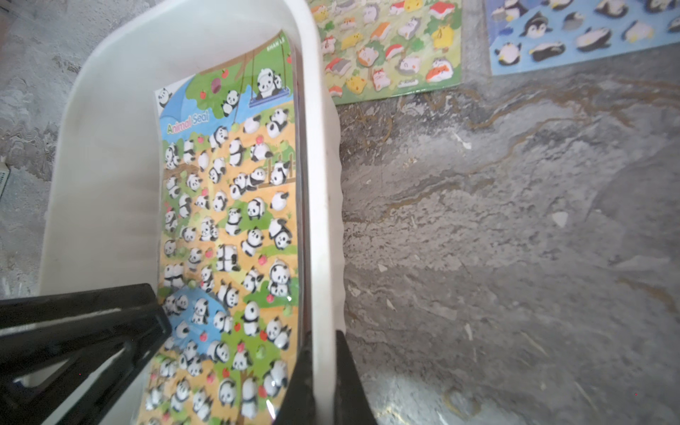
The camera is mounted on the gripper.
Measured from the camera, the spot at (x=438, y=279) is 4.5 inches away.
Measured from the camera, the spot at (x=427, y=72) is 5.0 inches away.
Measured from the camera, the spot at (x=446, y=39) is 5.0 inches away.
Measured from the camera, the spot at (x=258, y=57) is 4.6 inches away.
